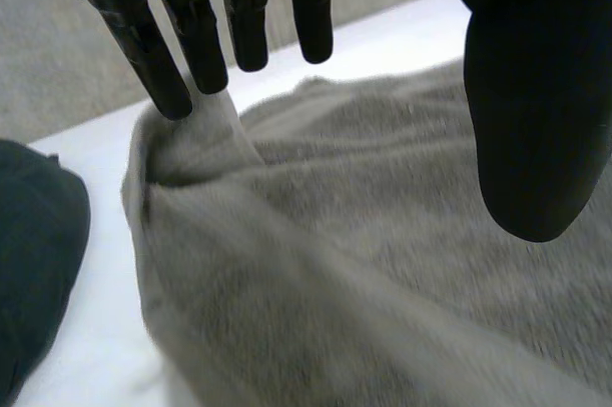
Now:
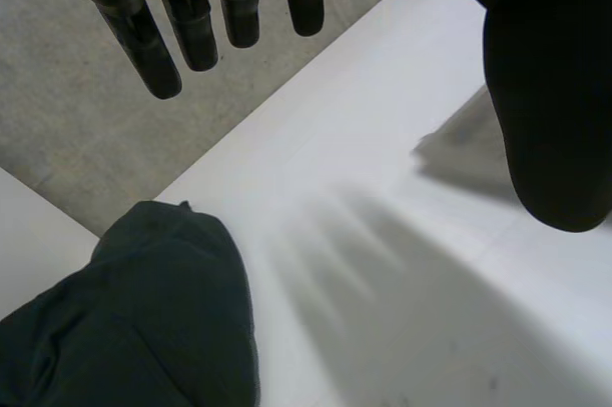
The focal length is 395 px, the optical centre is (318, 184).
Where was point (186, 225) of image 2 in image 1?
[42, 174]
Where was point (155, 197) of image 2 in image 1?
[29, 143]
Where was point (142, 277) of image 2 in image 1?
out of view
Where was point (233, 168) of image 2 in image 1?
[120, 138]
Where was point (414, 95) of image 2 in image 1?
hidden
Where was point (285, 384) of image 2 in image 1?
[82, 340]
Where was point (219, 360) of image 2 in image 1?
[21, 306]
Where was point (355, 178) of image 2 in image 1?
hidden
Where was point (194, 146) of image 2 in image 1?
[89, 105]
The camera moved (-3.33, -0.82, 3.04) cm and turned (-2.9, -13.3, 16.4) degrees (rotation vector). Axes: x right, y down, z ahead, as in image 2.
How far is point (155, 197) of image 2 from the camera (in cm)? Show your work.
In image 1: (29, 143)
Lens distortion: small
Without the rotation = (29, 143) rotated by (2.9, 13.3, -16.4) degrees = (148, 190)
Disparity in x = 148 - 155 = -7 px, too small to triangulate
Depth ≈ 67.5 cm
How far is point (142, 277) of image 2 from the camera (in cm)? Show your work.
In image 1: out of view, so can't triangulate
Depth ≈ 30.0 cm
